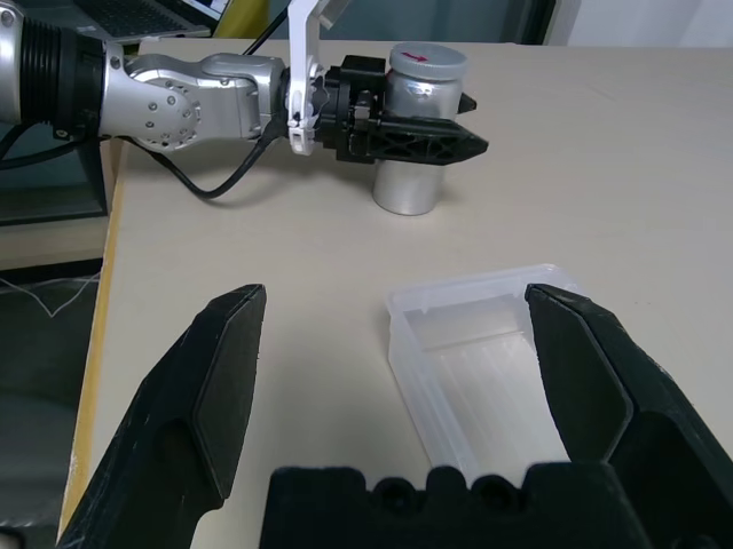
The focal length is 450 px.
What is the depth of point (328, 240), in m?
0.302
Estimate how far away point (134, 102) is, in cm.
27.7
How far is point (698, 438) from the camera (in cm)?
7.1
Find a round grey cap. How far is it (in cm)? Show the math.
Position in the image: (418, 60)
Edge pixels: (391, 58), (466, 64)
Apparent size = sqrt((466 - 391)^2 + (64 - 58)^2) = 75 px
Actual size: about 4.7 cm
Depth = focal length * actual size / apparent size = 450 * 4.7 / 75 = 28.2 cm
